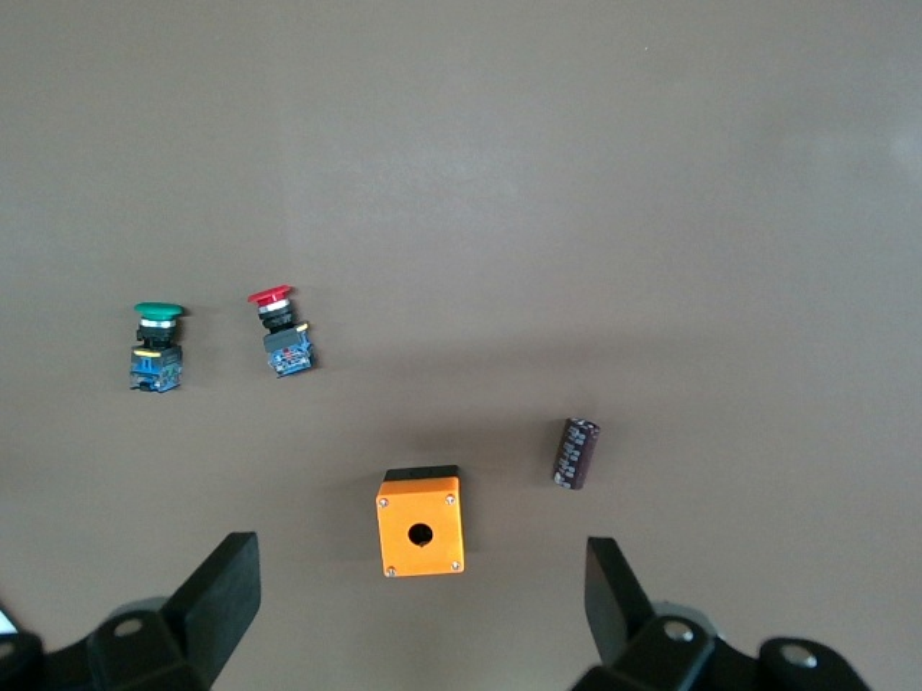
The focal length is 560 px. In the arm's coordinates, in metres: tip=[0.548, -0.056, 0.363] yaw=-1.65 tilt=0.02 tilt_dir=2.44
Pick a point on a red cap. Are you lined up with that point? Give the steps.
Red cap: at (277, 294)
Going straight down, the gripper lands at: (453, 360)
Gap right in the image: about -0.156 m
Gap up in the image: about 0.065 m
Image right, in the arm's axes = (cos(yaw), sin(yaw)) = (cos(-1.65), sin(-1.65)) = (-0.079, -0.997)
Image up, in the arm's axes = (-sin(yaw), cos(yaw)) = (0.997, -0.079)
Move = gap right * image right + gap up * image up = -0.156 * (-0.079, -0.997) + 0.065 * (0.997, -0.079) = (0.077, 0.150) m
Target = tip + move = (0.548, -0.056) + (0.077, 0.150) = (0.625, 0.094) m
Distance to move = sqrt(0.077^2 + 0.150^2) = 0.169 m
Lined up (within 0.02 m)? 0.169 >= 0.02, so no
